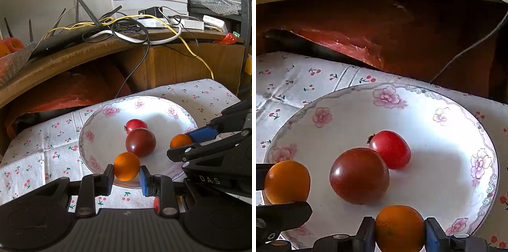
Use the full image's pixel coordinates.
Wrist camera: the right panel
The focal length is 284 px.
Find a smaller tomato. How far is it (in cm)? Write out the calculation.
Location: (390, 149)
Opposite edges: (377, 133), (406, 165)
Apparent size = √((406 − 377)² + (165 − 133)²) = 43 px
Actual size ≈ 3.5 cm
Distance = focal length × actual size ÷ apparent size = 284 × 3.5 ÷ 43 = 23.1 cm
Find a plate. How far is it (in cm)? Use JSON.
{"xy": [478, 130], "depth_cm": 22.6}
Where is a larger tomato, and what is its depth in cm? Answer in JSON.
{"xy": [359, 175], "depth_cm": 19.1}
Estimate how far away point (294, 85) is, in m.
0.32
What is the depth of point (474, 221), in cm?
17.3
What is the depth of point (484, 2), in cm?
41.8
